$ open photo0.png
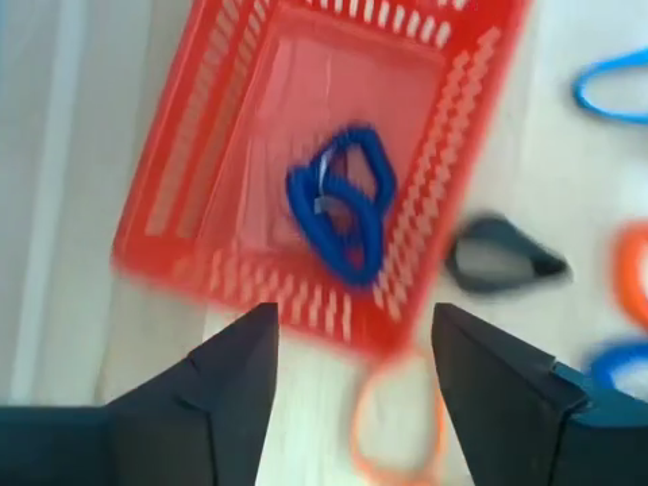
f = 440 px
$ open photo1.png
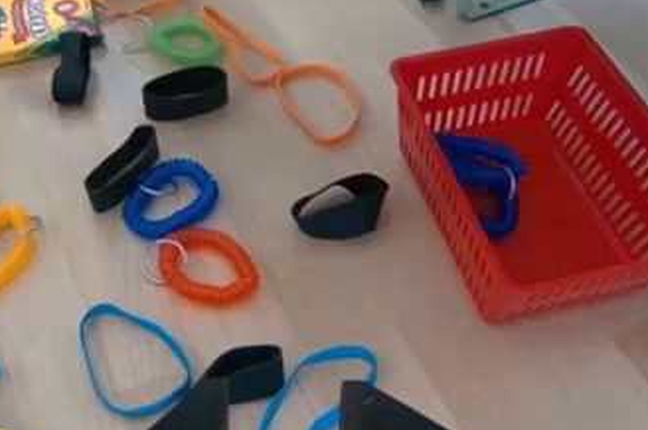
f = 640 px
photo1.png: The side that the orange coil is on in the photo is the left.
